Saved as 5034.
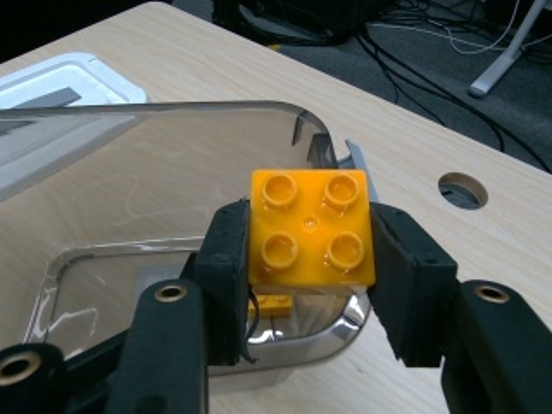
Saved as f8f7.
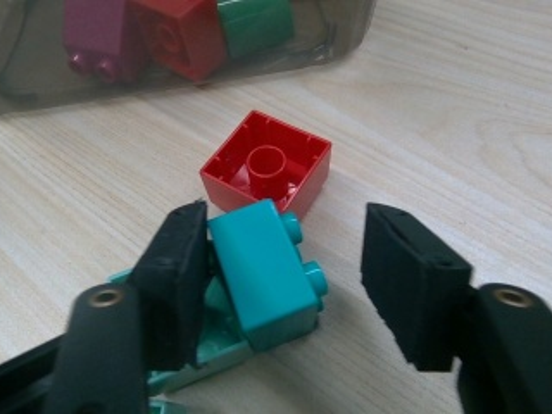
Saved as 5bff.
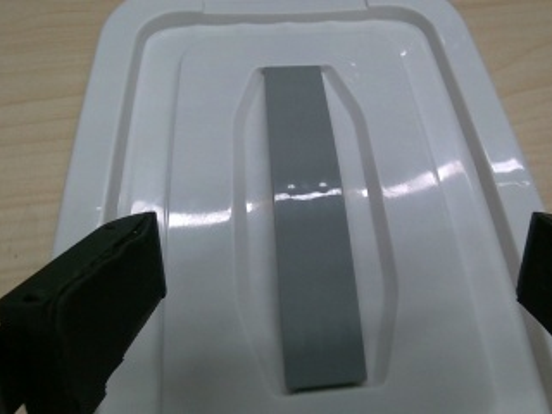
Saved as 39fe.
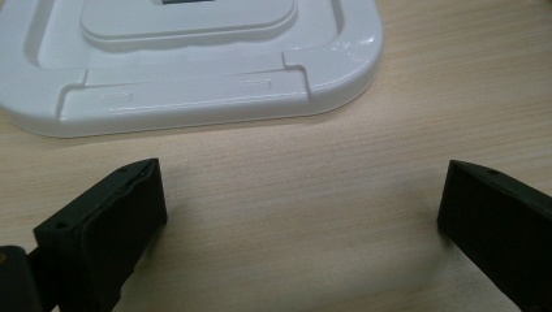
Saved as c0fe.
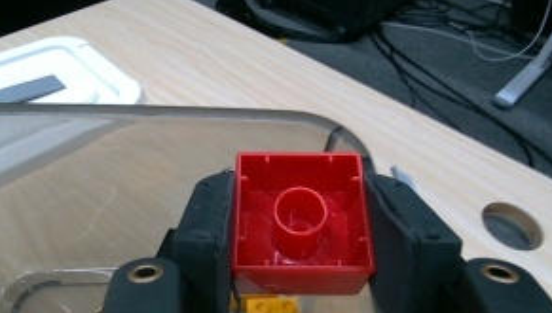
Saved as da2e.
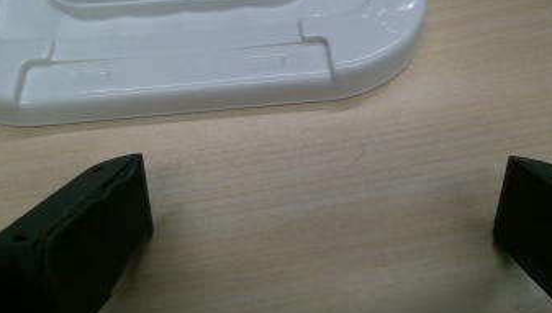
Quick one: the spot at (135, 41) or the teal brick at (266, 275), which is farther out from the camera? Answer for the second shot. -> The spot at (135, 41)
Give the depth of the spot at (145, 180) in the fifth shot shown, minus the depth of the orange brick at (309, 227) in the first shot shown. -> 14.0 centimetres
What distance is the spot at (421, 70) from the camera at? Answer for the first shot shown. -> 166.4 centimetres
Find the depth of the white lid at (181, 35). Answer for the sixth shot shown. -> 12.0 centimetres
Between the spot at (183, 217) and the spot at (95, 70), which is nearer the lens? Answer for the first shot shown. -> The spot at (183, 217)
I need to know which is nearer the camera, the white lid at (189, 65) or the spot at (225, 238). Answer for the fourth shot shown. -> The spot at (225, 238)
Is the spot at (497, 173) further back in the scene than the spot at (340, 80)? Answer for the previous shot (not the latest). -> Nope
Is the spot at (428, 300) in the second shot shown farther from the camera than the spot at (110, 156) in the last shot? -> Nope
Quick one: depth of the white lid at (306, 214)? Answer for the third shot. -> 13.3 centimetres
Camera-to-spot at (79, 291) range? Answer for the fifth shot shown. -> 26.7 centimetres
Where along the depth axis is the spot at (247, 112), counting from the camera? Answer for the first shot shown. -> 24.3 centimetres
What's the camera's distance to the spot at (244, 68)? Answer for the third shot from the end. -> 11.8 centimetres
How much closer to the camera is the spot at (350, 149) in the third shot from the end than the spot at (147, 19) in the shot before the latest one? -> 41.9 centimetres
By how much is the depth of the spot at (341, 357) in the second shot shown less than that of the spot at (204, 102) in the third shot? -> 4.6 centimetres
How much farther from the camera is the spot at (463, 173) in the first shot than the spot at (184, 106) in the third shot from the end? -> 28.6 centimetres
